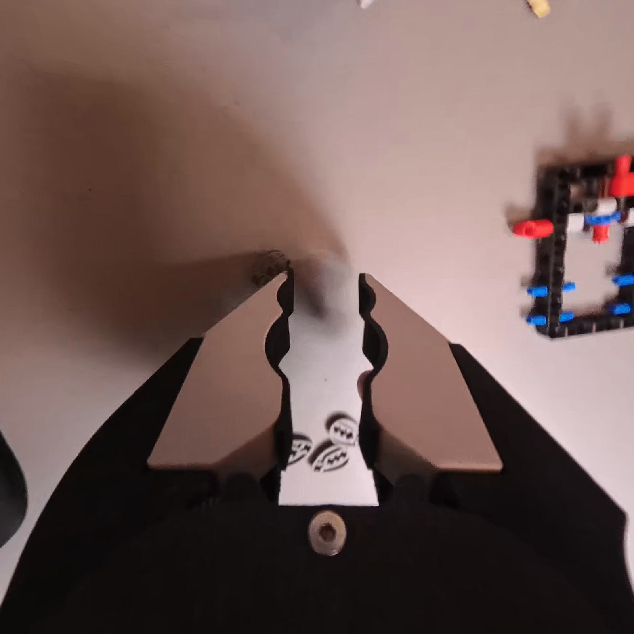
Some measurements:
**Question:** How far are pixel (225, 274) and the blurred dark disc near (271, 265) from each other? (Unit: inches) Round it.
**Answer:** 1

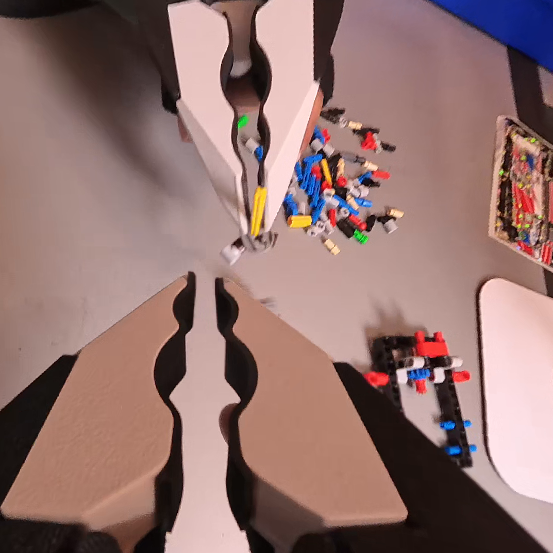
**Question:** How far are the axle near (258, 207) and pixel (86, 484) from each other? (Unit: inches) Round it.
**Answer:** 5

